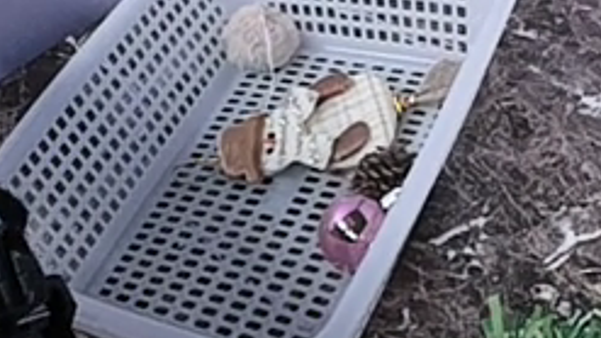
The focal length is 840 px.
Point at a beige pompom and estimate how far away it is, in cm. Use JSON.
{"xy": [261, 37], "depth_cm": 59.1}
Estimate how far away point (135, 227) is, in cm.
56.5
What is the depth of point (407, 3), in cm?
55.9
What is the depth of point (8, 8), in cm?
74.6
